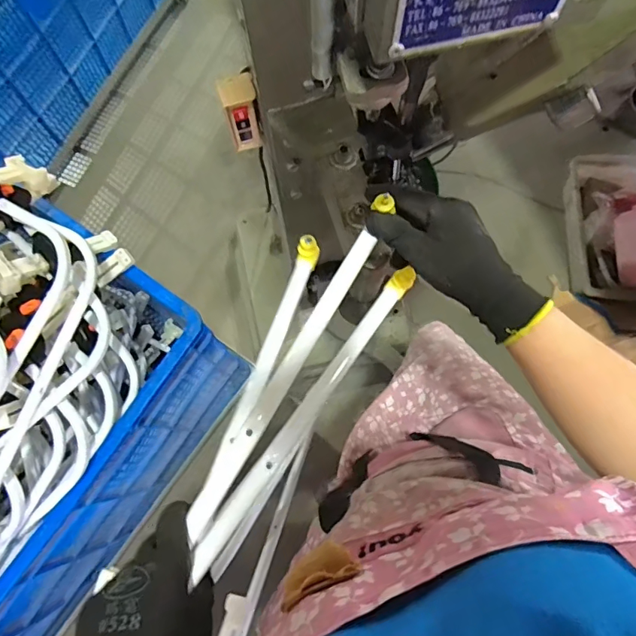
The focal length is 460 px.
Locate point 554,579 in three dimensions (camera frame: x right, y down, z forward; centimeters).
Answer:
(9.0, 10.0, 17.8)

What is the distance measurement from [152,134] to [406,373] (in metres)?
1.39

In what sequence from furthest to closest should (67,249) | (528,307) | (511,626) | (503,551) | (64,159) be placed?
(64,159) → (67,249) → (528,307) → (503,551) → (511,626)

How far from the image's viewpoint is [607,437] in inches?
12.88

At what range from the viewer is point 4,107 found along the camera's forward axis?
127.0 centimetres

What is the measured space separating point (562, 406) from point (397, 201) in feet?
0.68

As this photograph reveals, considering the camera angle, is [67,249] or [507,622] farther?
[67,249]

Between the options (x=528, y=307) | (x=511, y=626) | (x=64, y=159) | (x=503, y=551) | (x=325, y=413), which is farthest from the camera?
(x=64, y=159)

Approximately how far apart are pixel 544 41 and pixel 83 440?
71.4 centimetres

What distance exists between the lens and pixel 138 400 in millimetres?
757

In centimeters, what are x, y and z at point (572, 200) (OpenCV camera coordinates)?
(82.4, -38.1, 150.3)

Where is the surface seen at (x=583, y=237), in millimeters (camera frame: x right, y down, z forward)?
(812, -245, 1422)

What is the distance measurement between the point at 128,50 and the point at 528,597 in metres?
1.97

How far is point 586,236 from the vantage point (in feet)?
4.64

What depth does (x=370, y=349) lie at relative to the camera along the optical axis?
1228mm

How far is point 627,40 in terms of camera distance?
20.1cm

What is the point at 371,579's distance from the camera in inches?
9.47

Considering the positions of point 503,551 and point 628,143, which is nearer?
point 503,551

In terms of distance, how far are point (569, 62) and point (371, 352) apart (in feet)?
3.40

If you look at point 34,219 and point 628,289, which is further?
point 628,289

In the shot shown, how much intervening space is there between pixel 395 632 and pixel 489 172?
5.023ft

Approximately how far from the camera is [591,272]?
145.2 centimetres

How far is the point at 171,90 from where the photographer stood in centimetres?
172.4
